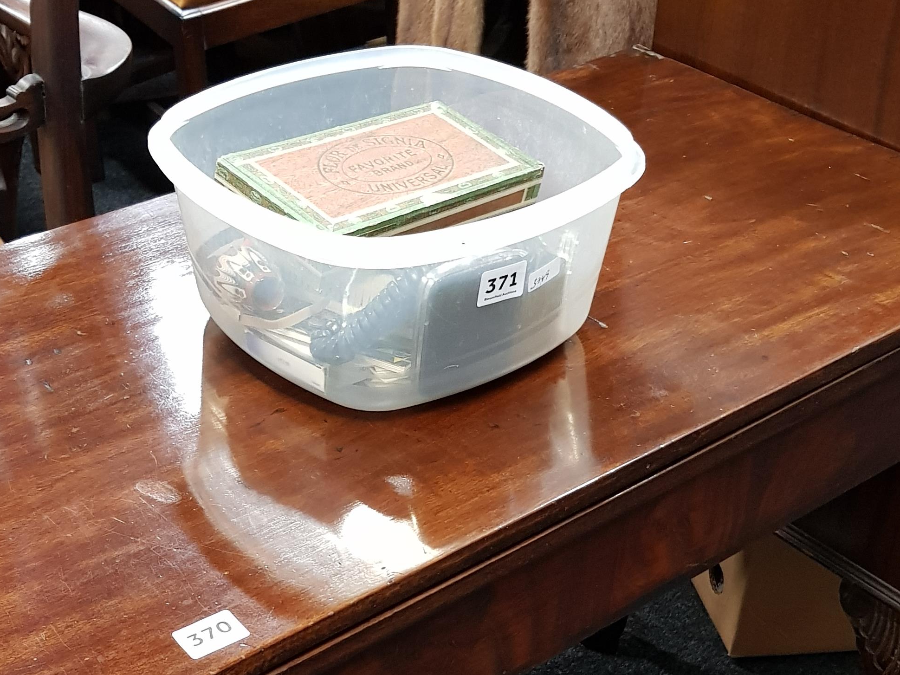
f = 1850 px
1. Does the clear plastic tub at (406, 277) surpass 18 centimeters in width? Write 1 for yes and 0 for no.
1
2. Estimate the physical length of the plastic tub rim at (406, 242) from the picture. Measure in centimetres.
Roughly 30.5 centimeters
